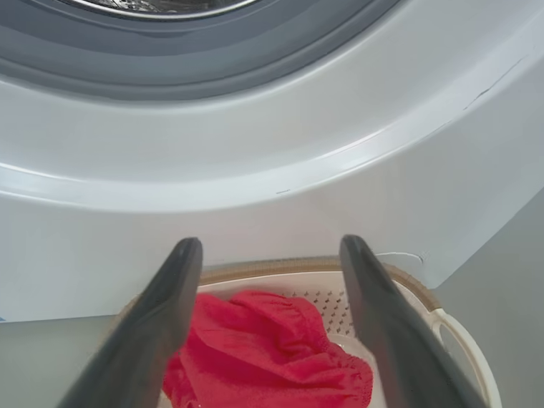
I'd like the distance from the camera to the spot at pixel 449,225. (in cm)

The camera is 30.5 cm from the spot at pixel 449,225.

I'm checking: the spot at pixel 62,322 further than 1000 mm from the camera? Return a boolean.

false

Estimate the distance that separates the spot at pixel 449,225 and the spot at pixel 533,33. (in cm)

~17.7 cm

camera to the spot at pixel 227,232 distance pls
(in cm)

Somewhere near 27.2 cm.

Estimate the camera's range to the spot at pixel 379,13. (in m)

Somewhere near 0.164 m.

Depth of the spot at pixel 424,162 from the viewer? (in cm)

Somewhere near 22.9 cm.

